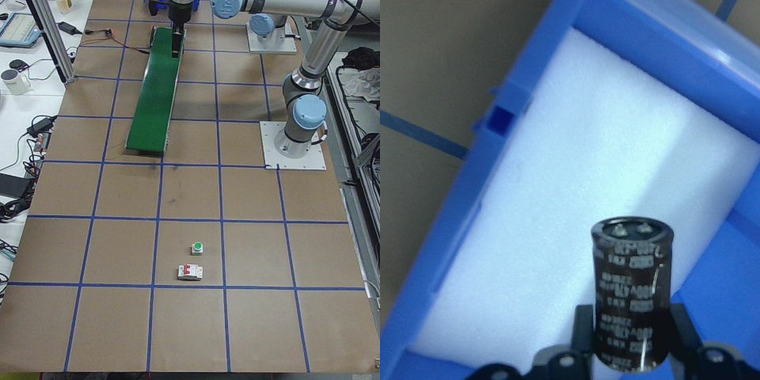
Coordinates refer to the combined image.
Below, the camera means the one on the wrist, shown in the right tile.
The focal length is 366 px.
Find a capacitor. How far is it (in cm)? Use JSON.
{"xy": [631, 292], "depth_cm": 13.0}
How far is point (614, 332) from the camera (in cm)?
13.3
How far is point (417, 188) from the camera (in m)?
0.288
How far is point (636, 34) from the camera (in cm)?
24.0
